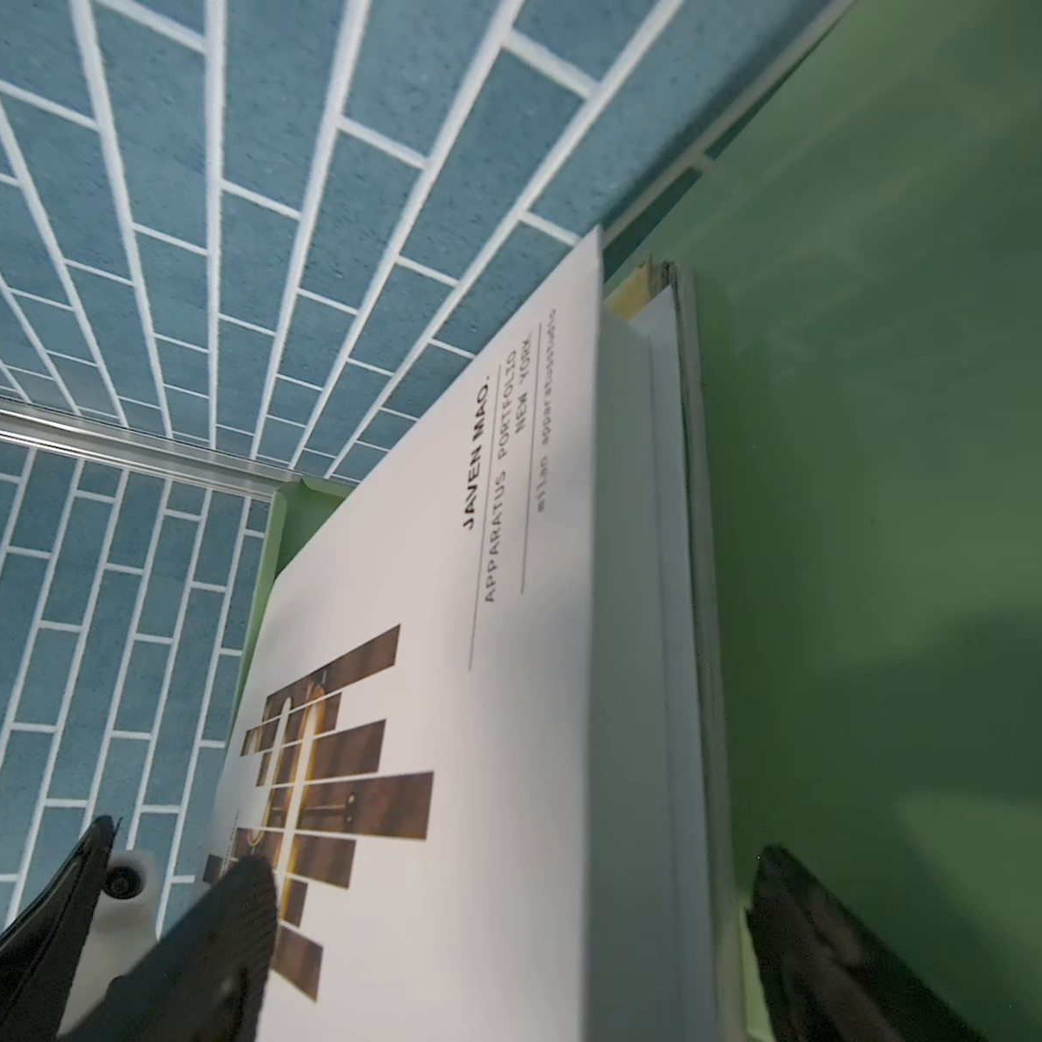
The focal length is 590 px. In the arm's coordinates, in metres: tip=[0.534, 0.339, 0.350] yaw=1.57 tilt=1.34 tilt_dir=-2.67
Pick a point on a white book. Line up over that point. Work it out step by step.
White book: at (463, 787)
Where the gripper would land: (740, 891)
Gap right in the image ≈ -0.016 m
Gap up in the image ≈ 0.016 m
Image right, in the arm's axes = (cos(yaw), sin(yaw)) = (cos(1.57), sin(1.57)) = (0.001, 1.000)
Image up, in the arm's axes = (-sin(yaw), cos(yaw)) = (-1.000, 0.001)
Move = gap right × image right + gap up × image up = -0.016 × (0.001, 1.000) + 0.016 × (-1.000, 0.001) = (-0.016, -0.016) m
Target = tip + move = (0.534, 0.339) + (-0.016, -0.016) = (0.518, 0.323) m
Distance to move = √((-0.016)² + (-0.016)²) = 0.023 m
Already lined up (within 0.02 m)? 0.023 ≥ 0.02, so no
